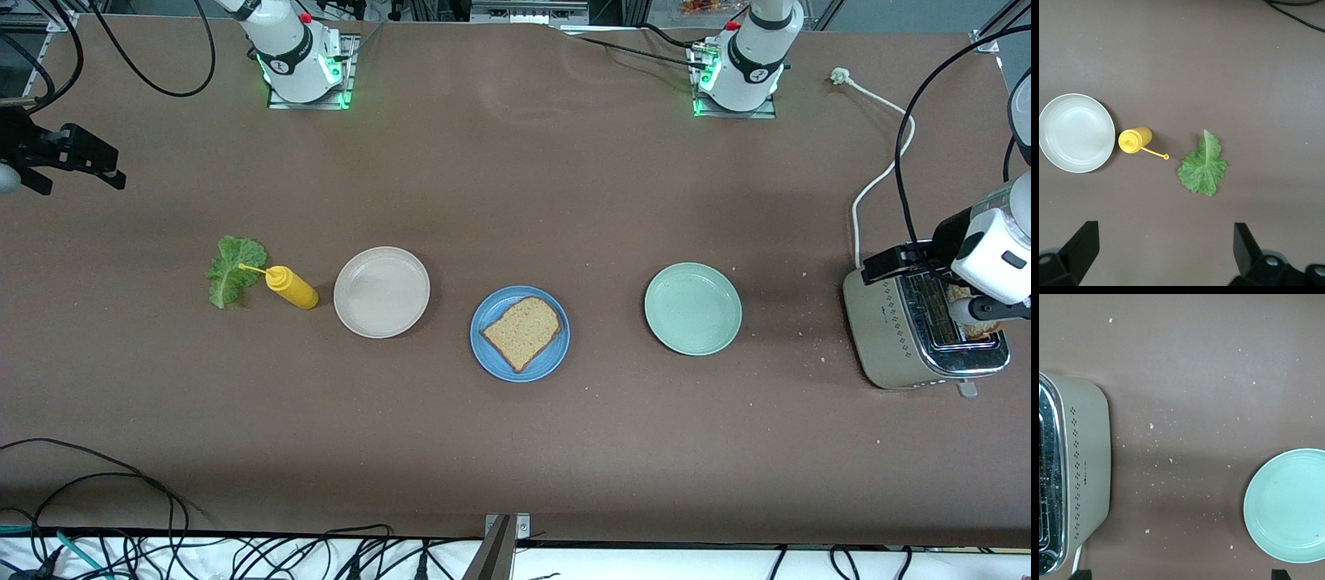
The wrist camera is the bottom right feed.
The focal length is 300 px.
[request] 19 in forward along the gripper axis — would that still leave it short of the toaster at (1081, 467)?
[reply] No
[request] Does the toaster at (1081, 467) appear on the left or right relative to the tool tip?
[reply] Left
